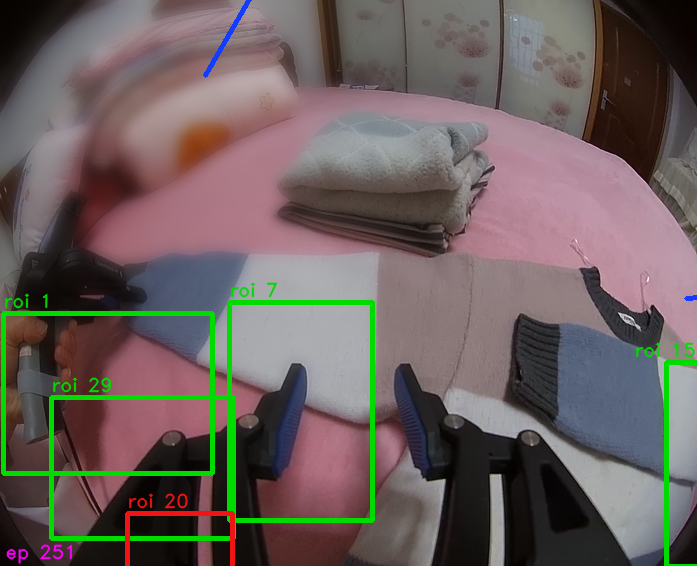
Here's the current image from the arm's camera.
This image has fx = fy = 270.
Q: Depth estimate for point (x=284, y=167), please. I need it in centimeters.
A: 45 centimeters
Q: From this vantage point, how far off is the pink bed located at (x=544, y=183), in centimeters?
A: 38 centimeters
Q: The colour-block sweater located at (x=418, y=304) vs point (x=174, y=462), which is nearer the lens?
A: point (x=174, y=462)
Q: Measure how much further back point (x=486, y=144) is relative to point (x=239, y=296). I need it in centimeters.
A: 28 centimeters
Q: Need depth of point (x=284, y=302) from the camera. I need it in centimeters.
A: 23 centimeters
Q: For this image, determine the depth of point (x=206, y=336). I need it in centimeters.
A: 21 centimeters
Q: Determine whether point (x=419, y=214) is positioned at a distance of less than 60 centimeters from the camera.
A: yes
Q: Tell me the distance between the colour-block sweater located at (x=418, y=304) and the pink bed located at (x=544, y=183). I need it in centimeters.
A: 44 centimeters
